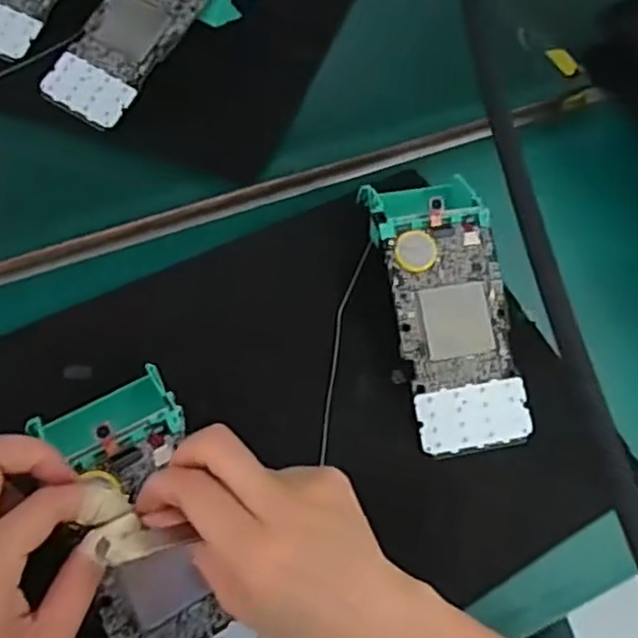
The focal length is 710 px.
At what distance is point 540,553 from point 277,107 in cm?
39.8

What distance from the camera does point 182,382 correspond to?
0.53 m

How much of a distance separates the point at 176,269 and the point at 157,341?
0.06 metres

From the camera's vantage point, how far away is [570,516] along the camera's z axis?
408 millimetres

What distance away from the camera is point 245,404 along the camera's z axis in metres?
0.55

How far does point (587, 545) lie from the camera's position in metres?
0.40

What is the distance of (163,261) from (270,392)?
13.7cm

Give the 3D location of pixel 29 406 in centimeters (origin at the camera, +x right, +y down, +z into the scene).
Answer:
(-18.3, 5.4, 46.2)

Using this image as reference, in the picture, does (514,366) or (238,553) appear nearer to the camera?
(238,553)

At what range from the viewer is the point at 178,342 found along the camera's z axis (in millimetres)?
514

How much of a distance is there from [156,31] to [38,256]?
0.18m

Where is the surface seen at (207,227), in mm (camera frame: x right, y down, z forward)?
(-76, -63, 481)

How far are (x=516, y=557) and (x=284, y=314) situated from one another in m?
0.23

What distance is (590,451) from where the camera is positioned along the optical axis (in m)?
0.41

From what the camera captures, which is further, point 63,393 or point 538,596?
point 63,393

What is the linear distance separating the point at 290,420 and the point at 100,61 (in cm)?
30.0

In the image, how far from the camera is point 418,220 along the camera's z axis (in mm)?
418

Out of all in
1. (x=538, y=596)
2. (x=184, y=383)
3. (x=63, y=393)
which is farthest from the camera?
(x=184, y=383)

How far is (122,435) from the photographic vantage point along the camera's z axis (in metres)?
0.34

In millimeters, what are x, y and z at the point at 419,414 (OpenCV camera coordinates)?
(57, 53, 406)

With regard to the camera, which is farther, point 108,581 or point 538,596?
point 538,596

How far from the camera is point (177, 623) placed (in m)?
0.34

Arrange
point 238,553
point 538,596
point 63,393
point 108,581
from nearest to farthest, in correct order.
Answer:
point 238,553, point 108,581, point 538,596, point 63,393
